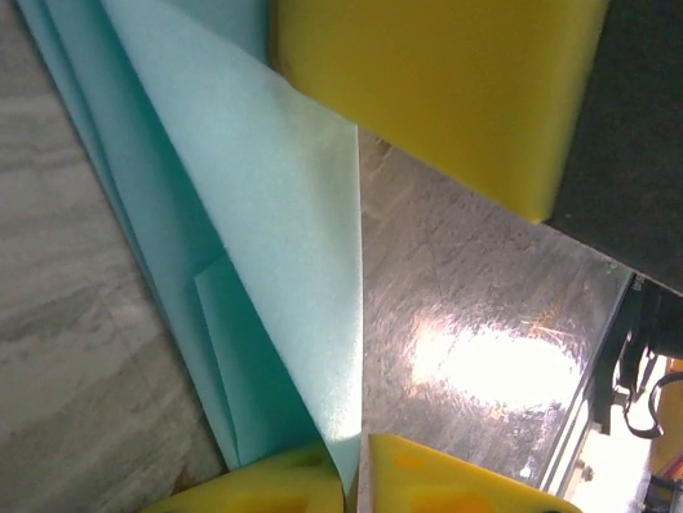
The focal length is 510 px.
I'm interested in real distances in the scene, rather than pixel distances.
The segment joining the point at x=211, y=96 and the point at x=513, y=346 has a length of 0.144m.
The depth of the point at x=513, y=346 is 0.174m.
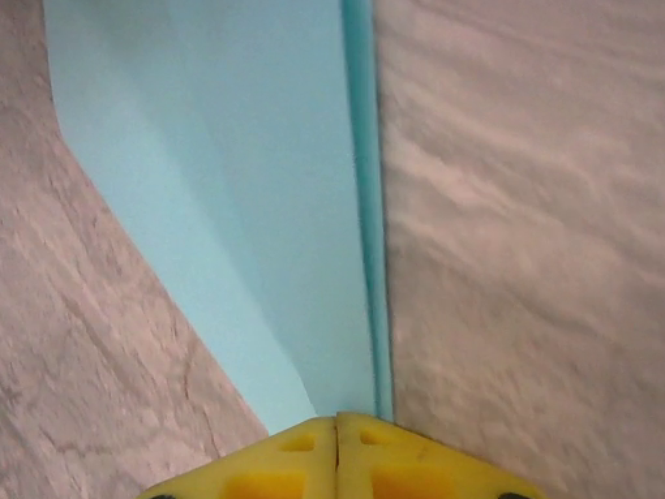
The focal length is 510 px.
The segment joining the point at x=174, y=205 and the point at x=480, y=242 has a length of 0.068m.
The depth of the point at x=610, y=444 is 0.070m.
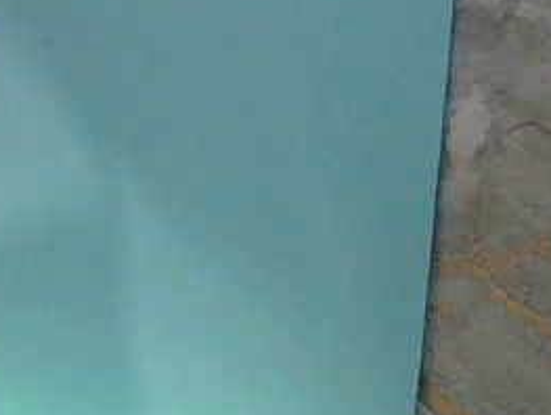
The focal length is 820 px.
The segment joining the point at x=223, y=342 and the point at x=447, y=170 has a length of 0.042m.
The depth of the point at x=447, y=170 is 0.115m.
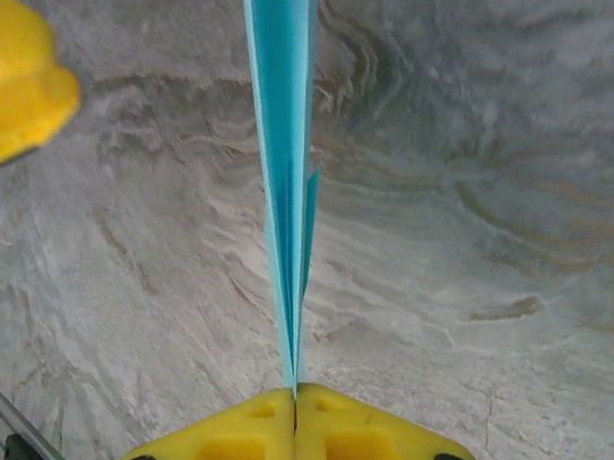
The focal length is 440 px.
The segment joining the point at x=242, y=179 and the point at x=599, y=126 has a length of 0.169m.
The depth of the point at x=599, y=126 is 0.143m.
